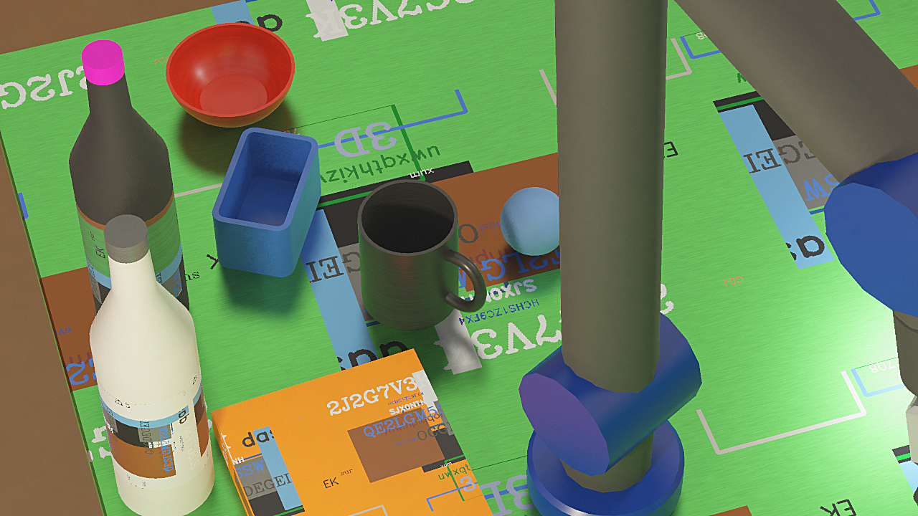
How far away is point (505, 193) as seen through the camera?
2.224 m

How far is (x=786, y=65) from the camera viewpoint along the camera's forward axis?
1.509 meters

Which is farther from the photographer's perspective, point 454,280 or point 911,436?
point 454,280

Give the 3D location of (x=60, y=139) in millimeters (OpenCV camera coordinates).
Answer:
(-344, -102, 2266)

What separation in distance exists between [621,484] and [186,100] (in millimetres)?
554

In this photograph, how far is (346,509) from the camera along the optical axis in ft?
6.527

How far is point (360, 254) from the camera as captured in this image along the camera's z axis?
2.102 metres

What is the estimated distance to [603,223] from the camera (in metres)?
1.756

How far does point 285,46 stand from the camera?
7.466 feet

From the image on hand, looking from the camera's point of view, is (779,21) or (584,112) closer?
(779,21)

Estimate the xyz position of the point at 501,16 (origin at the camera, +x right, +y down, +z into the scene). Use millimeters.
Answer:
(38, -217, 2356)

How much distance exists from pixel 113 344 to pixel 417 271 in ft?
0.985

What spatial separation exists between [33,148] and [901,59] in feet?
2.509

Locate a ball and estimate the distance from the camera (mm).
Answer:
(531, 221), 2138 mm

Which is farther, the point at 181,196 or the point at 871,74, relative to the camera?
the point at 181,196

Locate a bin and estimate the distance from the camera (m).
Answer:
[267, 202], 2.215 m

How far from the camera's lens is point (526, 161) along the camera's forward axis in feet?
7.369

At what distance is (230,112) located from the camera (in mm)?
2279

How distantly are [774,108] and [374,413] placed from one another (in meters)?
0.607
